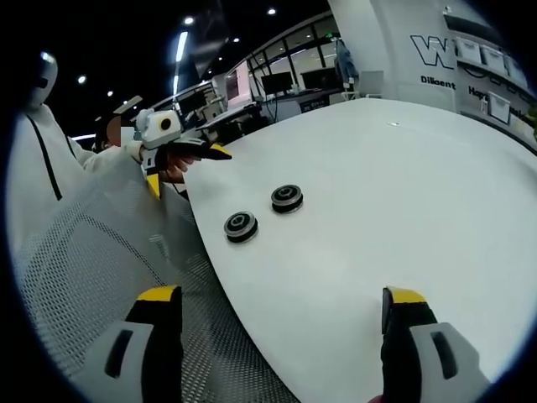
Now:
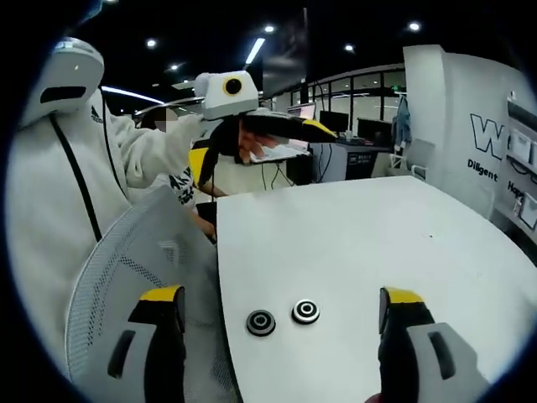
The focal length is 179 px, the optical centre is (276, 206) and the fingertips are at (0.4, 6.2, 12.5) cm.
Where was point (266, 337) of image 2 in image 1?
[248, 239]
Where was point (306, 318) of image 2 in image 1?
[287, 201]
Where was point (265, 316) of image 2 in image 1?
[242, 215]
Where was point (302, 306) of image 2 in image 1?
[280, 192]
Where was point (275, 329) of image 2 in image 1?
[256, 226]
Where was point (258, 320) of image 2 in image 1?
[236, 221]
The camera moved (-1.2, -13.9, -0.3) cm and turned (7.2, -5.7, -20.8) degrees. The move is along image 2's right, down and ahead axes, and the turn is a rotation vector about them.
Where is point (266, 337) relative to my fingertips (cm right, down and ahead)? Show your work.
Match in image 1: (248, 239)
Lens distortion: too large to triangulate
Estimated depth: about 21.7 cm
Right of the camera: about -1.6 cm
Down from the camera: about 19.7 cm
From the fingertips = (right, down, depth) - fingertips = (-1.6, 19.7, 21.7) - (0.4, 6.2, 12.5) = (-2.0, 13.5, 9.2) cm
Would closing now pinch that exact spot? no
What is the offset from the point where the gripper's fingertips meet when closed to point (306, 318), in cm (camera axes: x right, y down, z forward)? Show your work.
Match in image 1: (287, 201)
Lens distortion: too large to triangulate
Estimated depth: about 22.9 cm
Right of the camera: about 4.5 cm
Down from the camera: about 16.9 cm
From the fingertips = (right, down, depth) - fingertips = (4.5, 16.9, 22.9) - (0.4, 6.2, 12.5) = (4.1, 10.7, 10.4) cm
Would closing now pinch that exact spot? no
